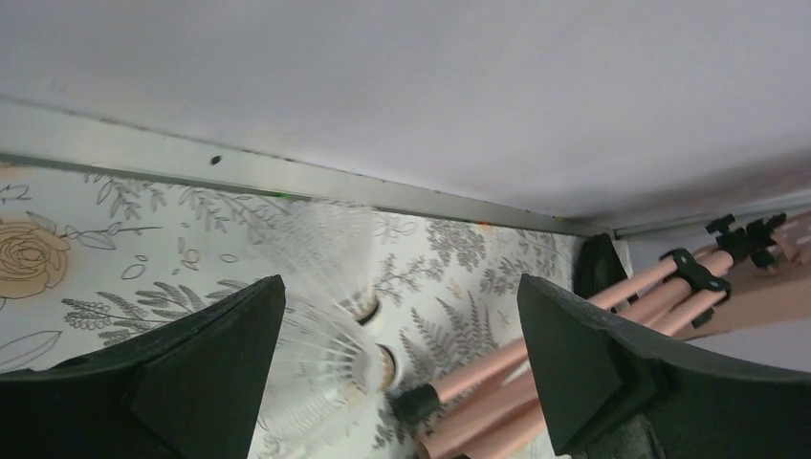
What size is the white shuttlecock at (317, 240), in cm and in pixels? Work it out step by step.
Physical size ≈ 5.9 cm
Endpoints: (316, 201), (319, 304)
Apparent size = √((319 − 316)² + (304 − 201)²) = 103 px
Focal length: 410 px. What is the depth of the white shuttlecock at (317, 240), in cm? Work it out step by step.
Depth = focal length × physical size ÷ apparent size = 410 × 5.9 ÷ 103 = 23.5 cm
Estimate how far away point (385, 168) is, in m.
0.273
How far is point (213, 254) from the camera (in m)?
0.187
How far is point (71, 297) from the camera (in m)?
0.146
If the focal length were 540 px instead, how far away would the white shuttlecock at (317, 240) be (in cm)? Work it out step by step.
Depth = focal length × physical size ÷ apparent size = 540 × 5.9 ÷ 103 = 30.9 cm
